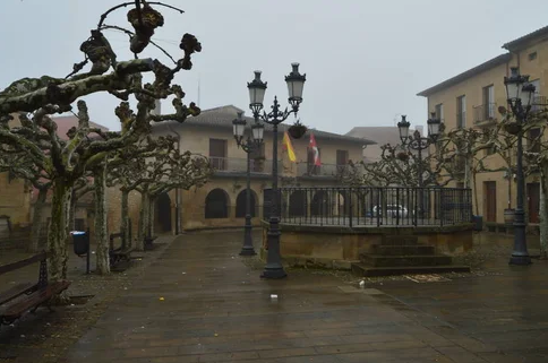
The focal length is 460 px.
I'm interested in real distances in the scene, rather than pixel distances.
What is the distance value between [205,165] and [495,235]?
15.2m

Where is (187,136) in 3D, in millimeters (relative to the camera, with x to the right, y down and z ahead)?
(-6193, -3250, 33524)

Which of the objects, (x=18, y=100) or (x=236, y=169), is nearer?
(x=18, y=100)

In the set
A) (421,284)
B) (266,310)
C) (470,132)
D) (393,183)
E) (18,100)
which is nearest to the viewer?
(18,100)

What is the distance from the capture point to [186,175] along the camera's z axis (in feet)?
73.8

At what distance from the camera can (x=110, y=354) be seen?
5.07 meters

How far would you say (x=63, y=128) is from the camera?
43.6 m

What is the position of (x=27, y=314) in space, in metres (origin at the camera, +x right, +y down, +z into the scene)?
(-3.68, 2.00, 7.13)

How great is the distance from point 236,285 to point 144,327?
10.4 ft

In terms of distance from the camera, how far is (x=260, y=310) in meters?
6.92

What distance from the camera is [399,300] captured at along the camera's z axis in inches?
292

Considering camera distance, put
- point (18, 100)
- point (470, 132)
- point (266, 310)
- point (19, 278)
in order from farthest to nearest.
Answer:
point (470, 132) → point (19, 278) → point (266, 310) → point (18, 100)

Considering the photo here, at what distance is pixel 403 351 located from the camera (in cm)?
495

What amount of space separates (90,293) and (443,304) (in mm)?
6374

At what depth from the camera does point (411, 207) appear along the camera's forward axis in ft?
38.4

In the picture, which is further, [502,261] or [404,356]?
[502,261]

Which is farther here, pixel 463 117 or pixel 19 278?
pixel 463 117

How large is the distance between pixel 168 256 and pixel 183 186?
674 cm

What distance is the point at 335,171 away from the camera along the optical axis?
40.1m

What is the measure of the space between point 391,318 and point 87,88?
473 cm

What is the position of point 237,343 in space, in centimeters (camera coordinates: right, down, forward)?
(-42, 184, 533)

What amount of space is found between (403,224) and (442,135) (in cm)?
1281

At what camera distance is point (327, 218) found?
12.6 m
